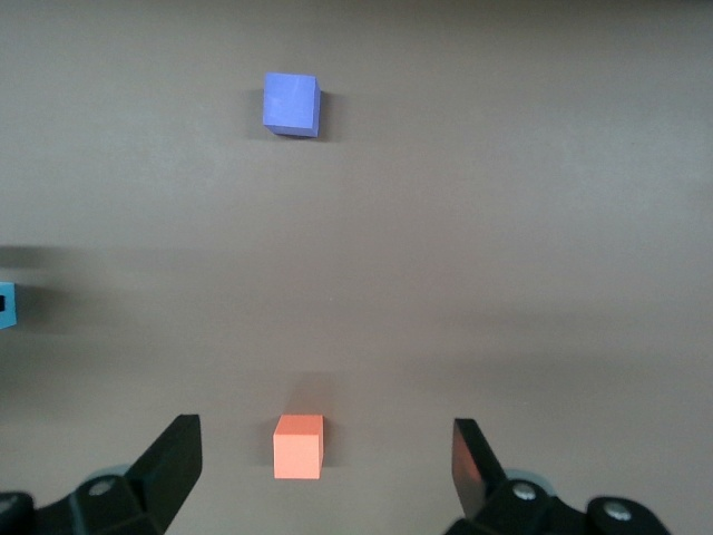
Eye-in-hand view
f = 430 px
Were the photo printed and hung upside down on a wall, which of the orange block at [298, 439] or the blue block at [291, 105] would be seen nearer the floor?

The blue block.

Should the gripper head right in the camera's view if it wants to get sideways closer to the blue block at [291, 105]?

No.

